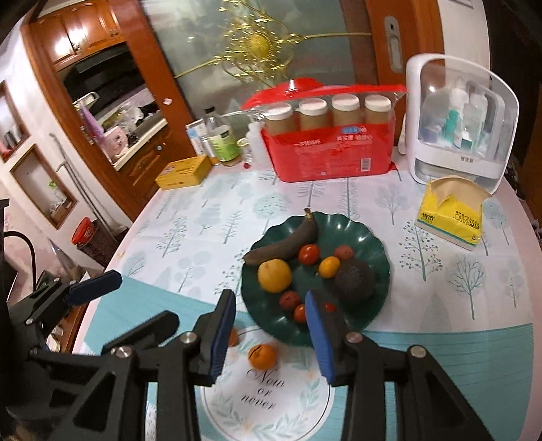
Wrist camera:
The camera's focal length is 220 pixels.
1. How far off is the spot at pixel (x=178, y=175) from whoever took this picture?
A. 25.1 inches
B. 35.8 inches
A
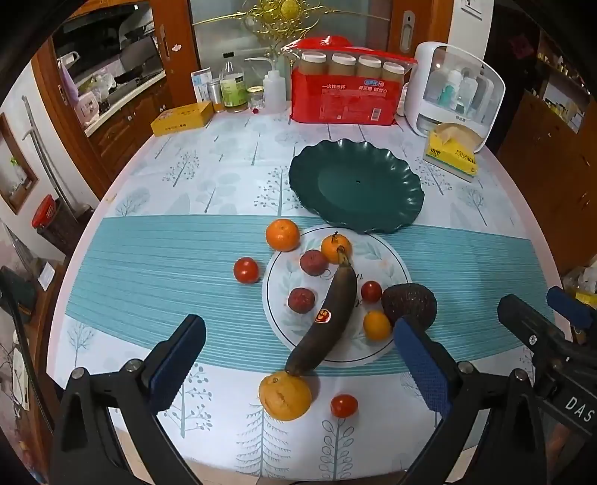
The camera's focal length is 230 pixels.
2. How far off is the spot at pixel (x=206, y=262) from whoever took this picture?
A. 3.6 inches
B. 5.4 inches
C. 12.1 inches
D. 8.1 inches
C
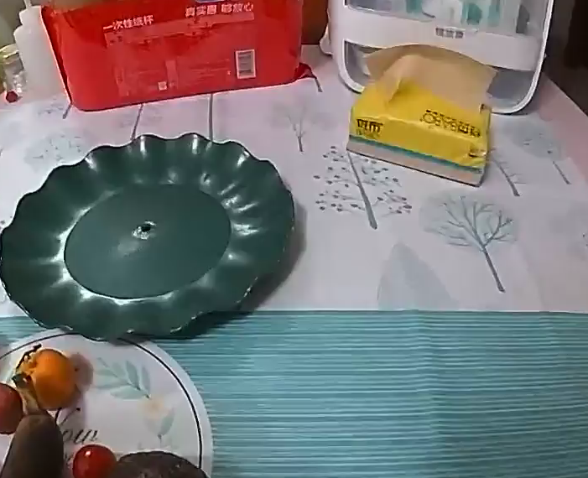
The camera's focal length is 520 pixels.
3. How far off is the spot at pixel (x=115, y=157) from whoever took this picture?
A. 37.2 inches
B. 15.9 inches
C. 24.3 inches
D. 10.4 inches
B
